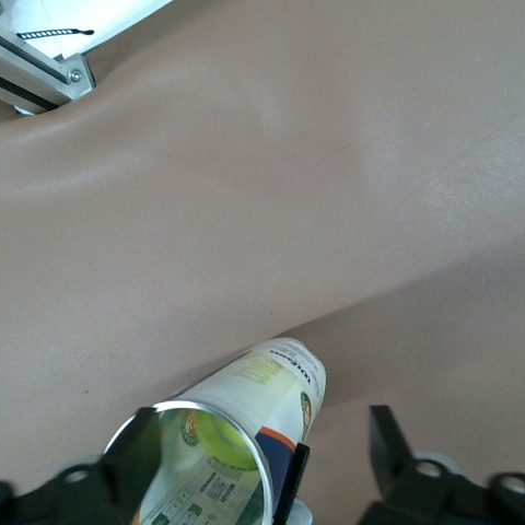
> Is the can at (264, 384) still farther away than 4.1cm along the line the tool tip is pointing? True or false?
true
